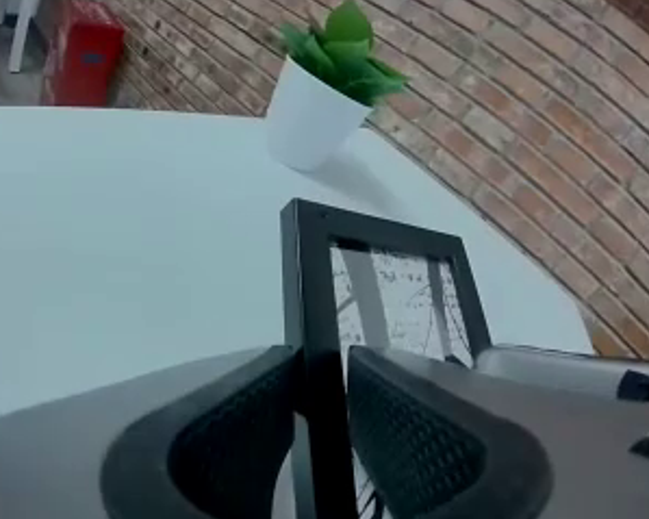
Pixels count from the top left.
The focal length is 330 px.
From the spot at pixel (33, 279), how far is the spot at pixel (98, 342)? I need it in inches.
Around 1.7 inches.
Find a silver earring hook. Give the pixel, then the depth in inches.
I can't see the silver earring hook here.
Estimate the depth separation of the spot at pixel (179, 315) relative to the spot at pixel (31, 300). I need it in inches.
The spot at pixel (179, 315) is 1.7 inches farther back.
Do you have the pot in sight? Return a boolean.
True
